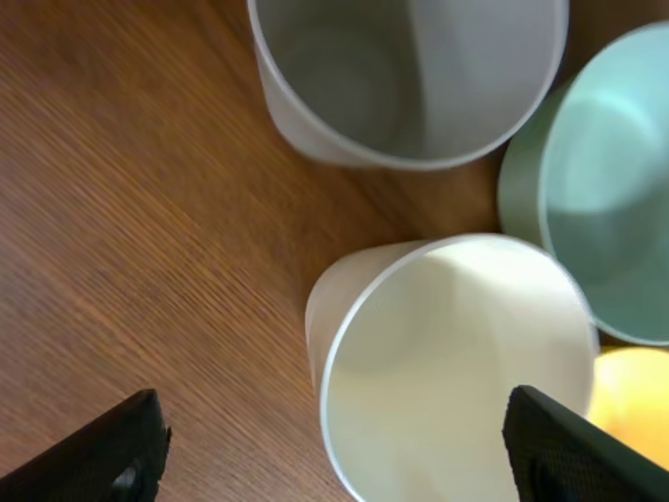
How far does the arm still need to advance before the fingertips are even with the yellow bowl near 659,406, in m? The yellow bowl near 659,406 is 0.081 metres ahead.
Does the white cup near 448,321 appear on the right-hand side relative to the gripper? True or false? true
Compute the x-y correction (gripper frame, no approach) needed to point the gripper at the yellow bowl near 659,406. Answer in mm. Shift 145 millimetres right and 79 millimetres down.
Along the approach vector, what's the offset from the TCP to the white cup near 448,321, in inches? Approximately 3.4 inches.
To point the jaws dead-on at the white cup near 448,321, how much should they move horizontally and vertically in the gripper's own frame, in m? Shift 0.046 metres right and 0.037 metres down.
